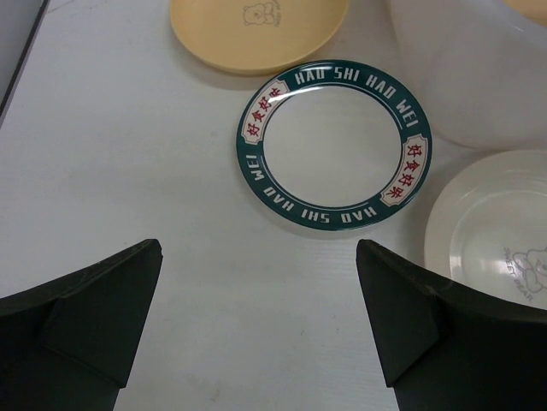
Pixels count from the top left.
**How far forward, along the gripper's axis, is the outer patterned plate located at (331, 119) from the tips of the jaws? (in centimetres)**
approximately 20.0 cm

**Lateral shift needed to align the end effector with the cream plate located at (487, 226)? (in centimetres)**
19.0 cm to the right

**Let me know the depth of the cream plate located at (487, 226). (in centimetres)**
approximately 28.8 cm

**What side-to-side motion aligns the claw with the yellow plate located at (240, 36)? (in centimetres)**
3.3 cm to the left

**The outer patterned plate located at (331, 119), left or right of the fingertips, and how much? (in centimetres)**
6.2 cm to the right

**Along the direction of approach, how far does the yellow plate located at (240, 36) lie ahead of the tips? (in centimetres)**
approximately 31.0 cm

